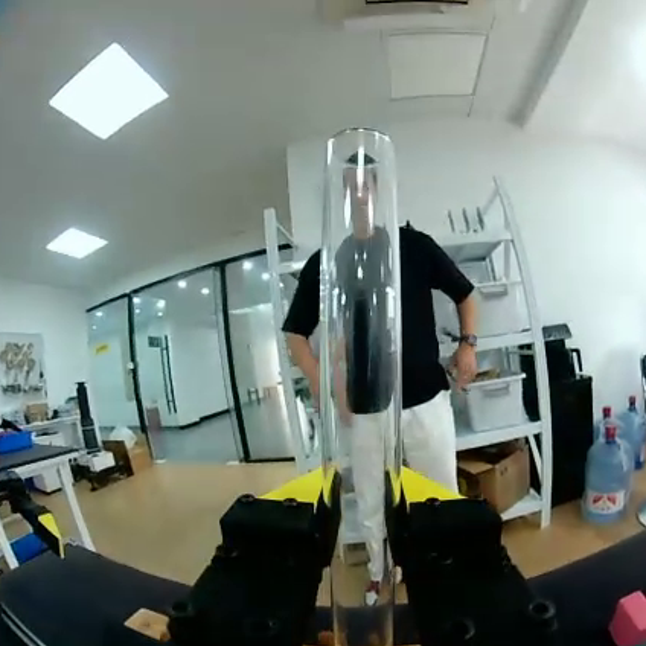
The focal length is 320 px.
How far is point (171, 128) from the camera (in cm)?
142.3
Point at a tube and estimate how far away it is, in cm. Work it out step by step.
Location: (358, 250)
Opposite edges: (322, 414), (400, 413)
Apparent span = √((400 − 322)² + (414 − 413)²) = 78 px
Real span ≈ 2.4 cm
Distance from the camera = focal length × real span / apparent span = 320 × 2.4 / 78 = 9.8 cm
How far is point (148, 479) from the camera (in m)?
2.652
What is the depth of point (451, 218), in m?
1.412
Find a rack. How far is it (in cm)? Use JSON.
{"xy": [468, 249], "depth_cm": 148.7}
